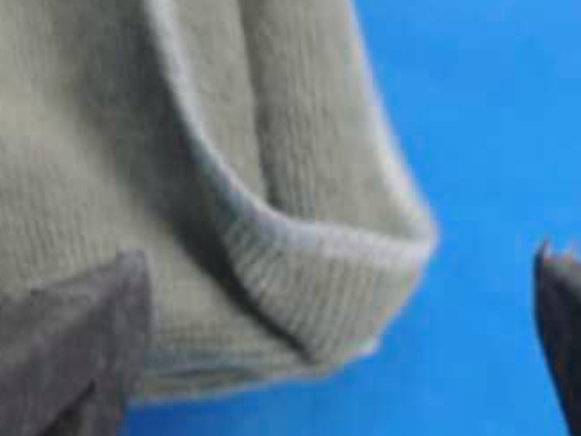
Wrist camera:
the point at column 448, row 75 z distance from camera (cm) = 24.1
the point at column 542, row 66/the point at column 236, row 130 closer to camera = point at column 236, row 130
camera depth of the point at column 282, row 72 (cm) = 20.7
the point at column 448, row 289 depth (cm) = 23.3
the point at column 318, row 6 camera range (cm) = 21.1
